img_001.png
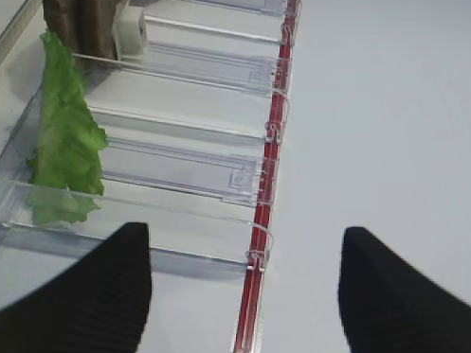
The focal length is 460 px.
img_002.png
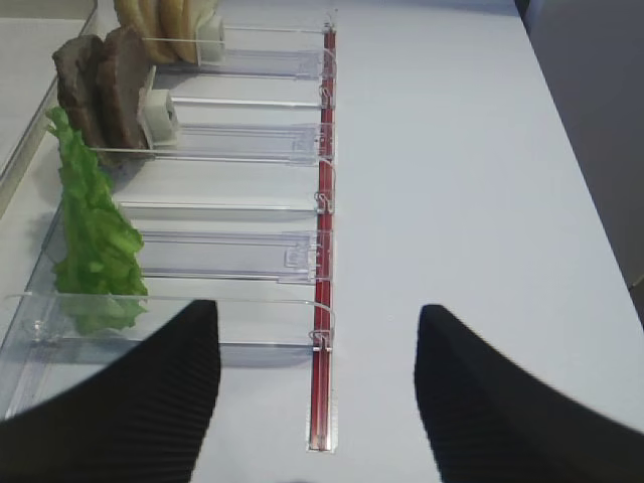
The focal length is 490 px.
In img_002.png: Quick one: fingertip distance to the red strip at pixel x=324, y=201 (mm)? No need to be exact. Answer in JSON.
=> {"value_mm": 247}
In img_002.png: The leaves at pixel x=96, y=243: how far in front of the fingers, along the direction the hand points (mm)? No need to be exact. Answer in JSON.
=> {"value_mm": 133}
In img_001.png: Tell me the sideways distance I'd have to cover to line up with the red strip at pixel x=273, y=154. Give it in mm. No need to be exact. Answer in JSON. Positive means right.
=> {"right_mm": 18}
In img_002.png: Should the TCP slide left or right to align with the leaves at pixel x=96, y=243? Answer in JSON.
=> {"value": "left"}
